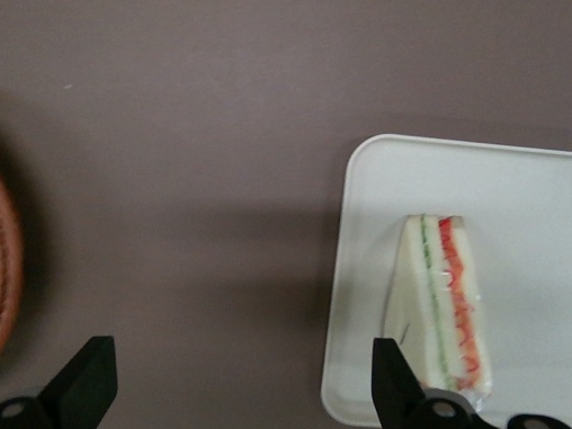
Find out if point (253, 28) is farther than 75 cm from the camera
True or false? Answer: false
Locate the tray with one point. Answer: (546, 265)
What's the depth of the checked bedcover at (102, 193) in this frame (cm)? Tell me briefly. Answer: I don't see the checked bedcover anywhere in the frame.
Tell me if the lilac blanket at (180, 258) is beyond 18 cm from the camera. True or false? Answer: I don't see any lilac blanket in this image.
